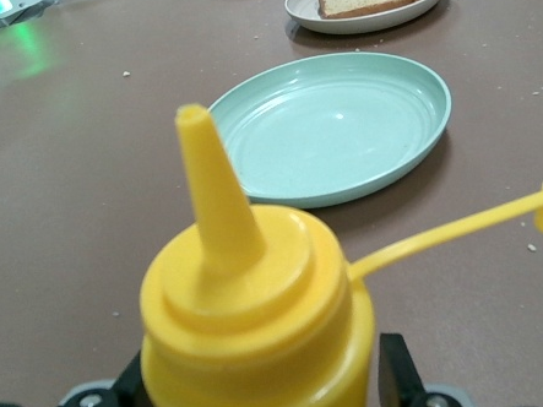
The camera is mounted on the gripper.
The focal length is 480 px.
**Question:** Could you estimate how far the yellow squeeze bottle near (258, 315) is from the fingertips of the gripper? (Unit: cm)
**Answer:** 9.0 centimetres

